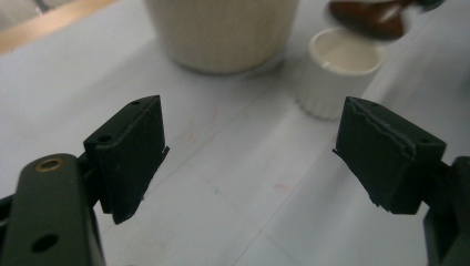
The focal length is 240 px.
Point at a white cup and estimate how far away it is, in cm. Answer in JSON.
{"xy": [343, 59], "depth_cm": 24.8}
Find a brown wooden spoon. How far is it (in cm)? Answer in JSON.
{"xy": [373, 19], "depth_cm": 17.0}
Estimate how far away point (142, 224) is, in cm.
19.6
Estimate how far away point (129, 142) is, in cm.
7.7
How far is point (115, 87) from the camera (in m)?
0.281
